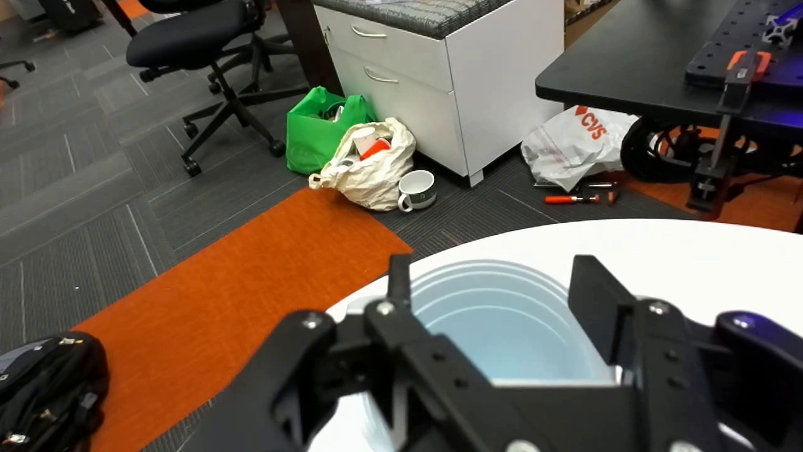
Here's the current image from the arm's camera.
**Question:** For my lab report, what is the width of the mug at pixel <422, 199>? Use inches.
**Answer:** 4.4 in wide.

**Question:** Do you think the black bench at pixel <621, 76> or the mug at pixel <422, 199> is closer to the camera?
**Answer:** The closer one is the black bench.

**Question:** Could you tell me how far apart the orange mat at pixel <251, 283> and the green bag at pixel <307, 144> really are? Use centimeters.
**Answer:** Straight line: 53.1 cm.

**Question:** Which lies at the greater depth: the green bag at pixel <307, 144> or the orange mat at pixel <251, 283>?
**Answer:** Farther: the green bag

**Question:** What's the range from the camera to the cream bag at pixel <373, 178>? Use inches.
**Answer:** Close to 55.5 in.

